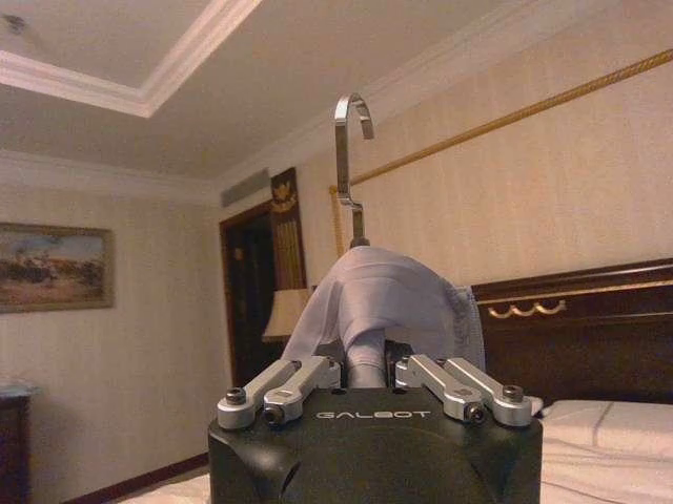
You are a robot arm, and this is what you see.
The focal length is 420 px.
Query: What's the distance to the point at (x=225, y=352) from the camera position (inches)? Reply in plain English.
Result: The point at (x=225, y=352) appears at a camera distance of 151.1 in.
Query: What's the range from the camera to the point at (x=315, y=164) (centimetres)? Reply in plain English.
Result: From the lens, the point at (x=315, y=164) is about 303.3 cm away.
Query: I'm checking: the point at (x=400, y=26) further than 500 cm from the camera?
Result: No
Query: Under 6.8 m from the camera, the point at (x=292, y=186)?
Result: Yes
